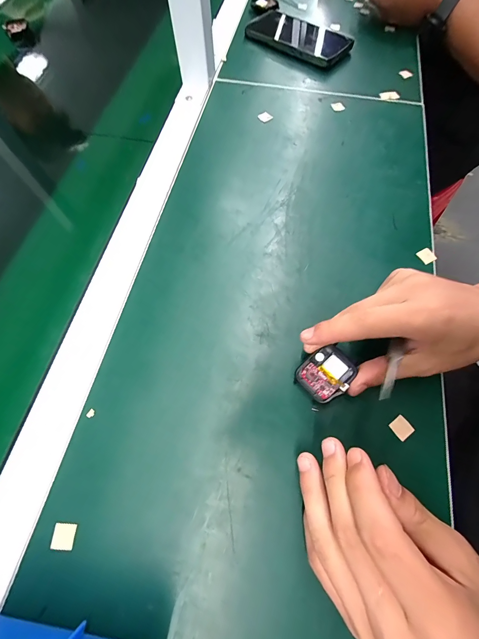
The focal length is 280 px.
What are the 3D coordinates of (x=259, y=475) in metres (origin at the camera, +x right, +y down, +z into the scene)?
(0.015, 0.123, 0.219)

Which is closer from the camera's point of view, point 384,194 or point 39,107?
point 384,194

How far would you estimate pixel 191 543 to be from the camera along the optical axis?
20.1 cm

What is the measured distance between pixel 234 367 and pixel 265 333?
0.043 m

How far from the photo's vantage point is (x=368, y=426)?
0.231 metres

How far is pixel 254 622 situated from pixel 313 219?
0.349 m

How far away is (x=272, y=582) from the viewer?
19.4 cm

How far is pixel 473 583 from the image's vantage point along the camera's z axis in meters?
0.141

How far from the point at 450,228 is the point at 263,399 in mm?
1404

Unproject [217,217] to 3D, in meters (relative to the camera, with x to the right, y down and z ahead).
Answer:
(-0.025, -0.114, 0.311)

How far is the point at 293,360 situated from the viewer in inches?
9.83

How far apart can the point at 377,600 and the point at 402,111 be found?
52.1cm

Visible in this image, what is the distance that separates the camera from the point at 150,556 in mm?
199

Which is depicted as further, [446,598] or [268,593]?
[268,593]

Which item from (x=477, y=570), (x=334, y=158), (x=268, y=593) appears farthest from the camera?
(x=334, y=158)

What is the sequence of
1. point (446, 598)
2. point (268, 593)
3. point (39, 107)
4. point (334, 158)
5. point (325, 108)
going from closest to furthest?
point (446, 598), point (268, 593), point (334, 158), point (325, 108), point (39, 107)

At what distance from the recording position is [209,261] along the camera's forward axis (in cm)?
28.7

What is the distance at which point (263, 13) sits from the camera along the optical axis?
0.467 metres

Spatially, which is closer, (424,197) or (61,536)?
(61,536)

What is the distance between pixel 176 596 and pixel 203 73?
566 millimetres

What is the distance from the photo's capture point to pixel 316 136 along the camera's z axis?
1.188ft

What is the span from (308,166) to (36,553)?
1.460ft

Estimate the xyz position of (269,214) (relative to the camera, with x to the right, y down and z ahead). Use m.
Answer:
(0.034, -0.118, 0.314)
